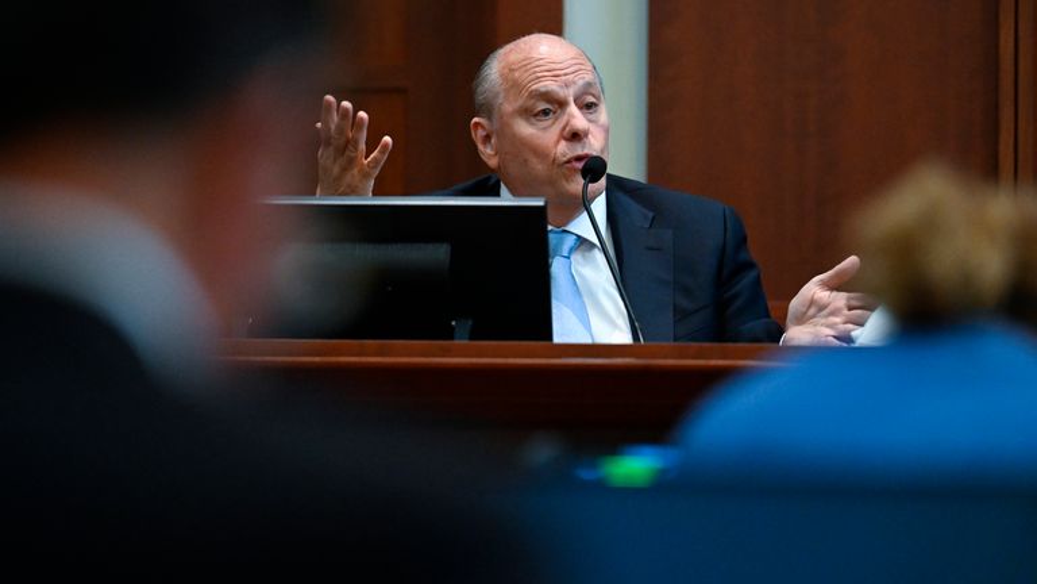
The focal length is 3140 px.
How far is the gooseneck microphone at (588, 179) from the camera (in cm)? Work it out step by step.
Edges: (593, 155), (633, 342)
Real size across the view ~ 39.2 cm
Size in the image = sqrt((633 - 593)**2 + (342 - 155)**2) = 191 px
Distance from the camera = focal length * real size / size in the image = 3140 * 39.2 / 191 = 644.4 cm
